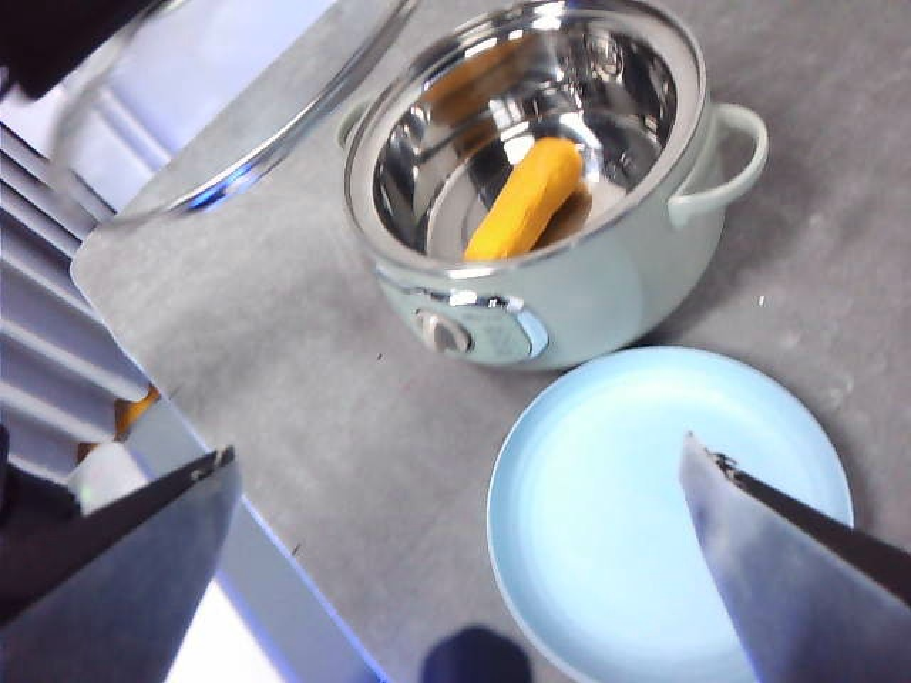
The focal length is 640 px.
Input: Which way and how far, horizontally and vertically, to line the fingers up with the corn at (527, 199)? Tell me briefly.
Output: About 0.042 meters right and 0.003 meters up.
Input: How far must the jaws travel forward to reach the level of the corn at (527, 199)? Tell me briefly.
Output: 0.324 meters in the pointing direction.
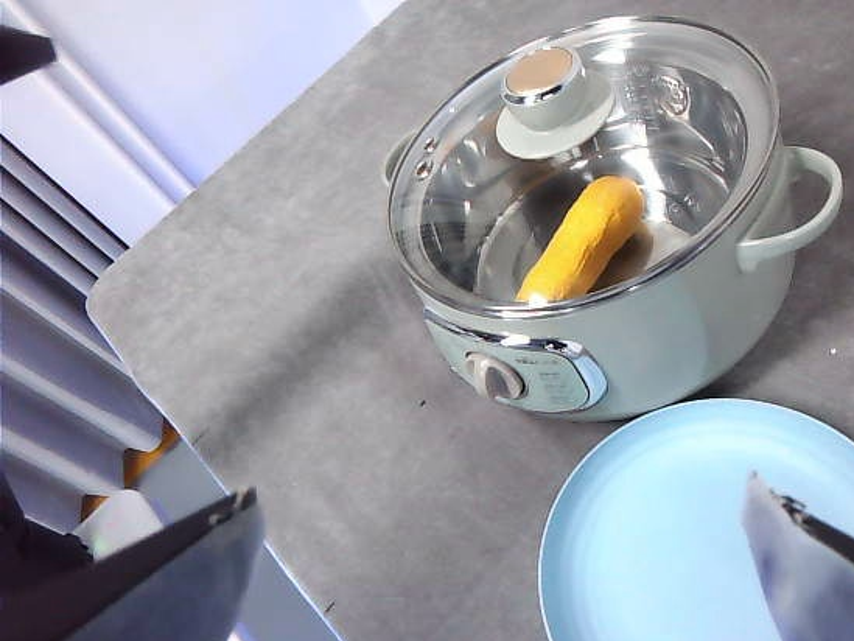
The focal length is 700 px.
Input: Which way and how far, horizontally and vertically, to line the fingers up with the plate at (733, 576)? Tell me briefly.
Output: About 0.122 meters right and 0.170 meters down.
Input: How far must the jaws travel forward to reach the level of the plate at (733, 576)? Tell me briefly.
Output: 0.201 meters in the pointing direction.
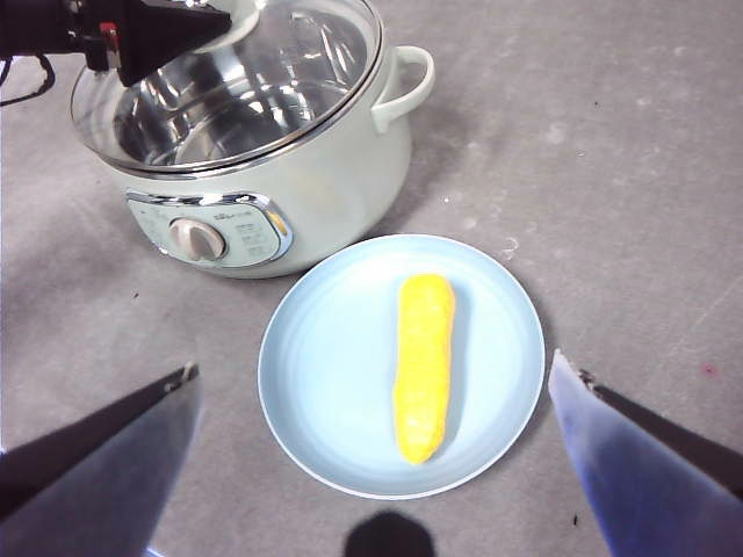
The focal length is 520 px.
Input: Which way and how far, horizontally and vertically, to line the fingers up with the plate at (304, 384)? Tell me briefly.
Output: About 0.054 meters left and 0.137 meters down.
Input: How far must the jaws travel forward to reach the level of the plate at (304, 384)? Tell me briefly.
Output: 0.208 meters in the pointing direction.
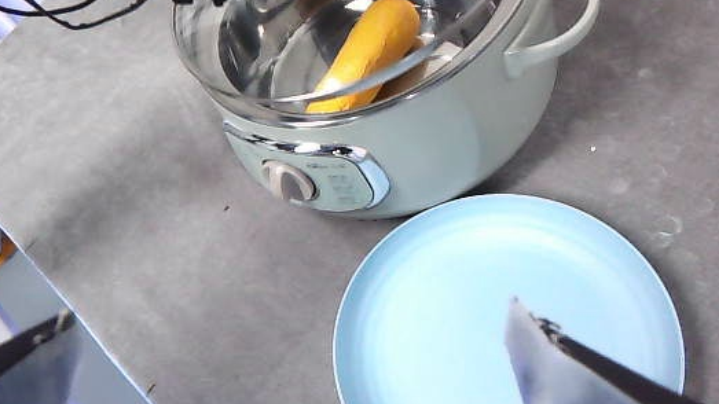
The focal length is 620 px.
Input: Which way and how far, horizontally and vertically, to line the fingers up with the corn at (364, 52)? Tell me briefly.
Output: About 0.047 meters right and 0.016 meters up.
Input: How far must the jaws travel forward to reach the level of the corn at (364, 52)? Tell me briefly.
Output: 0.334 meters in the pointing direction.
